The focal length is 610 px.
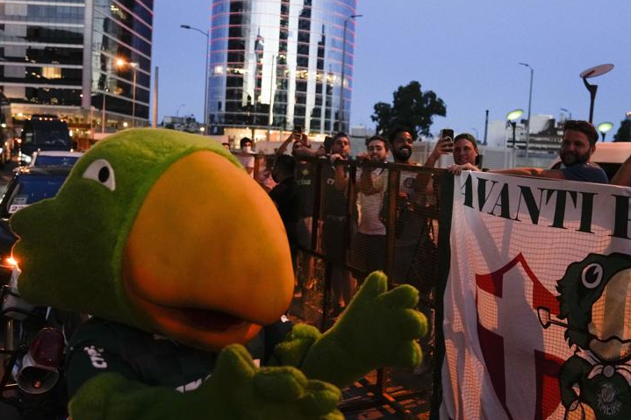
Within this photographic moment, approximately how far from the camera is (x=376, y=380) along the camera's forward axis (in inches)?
211

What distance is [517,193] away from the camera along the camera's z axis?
140 inches

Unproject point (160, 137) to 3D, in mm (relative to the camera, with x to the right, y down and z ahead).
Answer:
(-517, -243, 2095)

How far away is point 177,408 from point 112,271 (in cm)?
54

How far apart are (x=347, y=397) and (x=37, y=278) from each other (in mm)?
3784

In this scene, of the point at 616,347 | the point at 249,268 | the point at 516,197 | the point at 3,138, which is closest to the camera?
the point at 249,268

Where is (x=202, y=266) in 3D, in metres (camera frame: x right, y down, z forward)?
(-0.32, 0.16, 1.79)

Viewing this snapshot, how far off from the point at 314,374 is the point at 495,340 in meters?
1.82

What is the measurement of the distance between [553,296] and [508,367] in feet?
1.86

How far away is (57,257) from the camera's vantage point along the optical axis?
203 cm

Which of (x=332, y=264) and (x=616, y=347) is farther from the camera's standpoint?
(x=332, y=264)

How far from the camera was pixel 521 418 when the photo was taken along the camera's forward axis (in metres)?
3.39

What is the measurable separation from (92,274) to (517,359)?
244 cm

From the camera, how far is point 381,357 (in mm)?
1986

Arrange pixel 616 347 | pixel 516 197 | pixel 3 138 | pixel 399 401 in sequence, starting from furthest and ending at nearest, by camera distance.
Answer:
pixel 3 138, pixel 399 401, pixel 516 197, pixel 616 347

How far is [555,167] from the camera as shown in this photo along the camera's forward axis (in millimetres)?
5535

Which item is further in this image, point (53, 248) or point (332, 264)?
point (332, 264)

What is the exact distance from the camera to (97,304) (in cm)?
204

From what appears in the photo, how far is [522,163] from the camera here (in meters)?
34.4

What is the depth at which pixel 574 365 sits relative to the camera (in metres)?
3.04

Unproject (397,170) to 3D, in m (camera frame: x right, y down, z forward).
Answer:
(0.66, -0.32, 4.95)

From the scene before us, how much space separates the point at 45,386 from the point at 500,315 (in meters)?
2.62

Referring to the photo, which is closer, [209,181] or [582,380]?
[209,181]
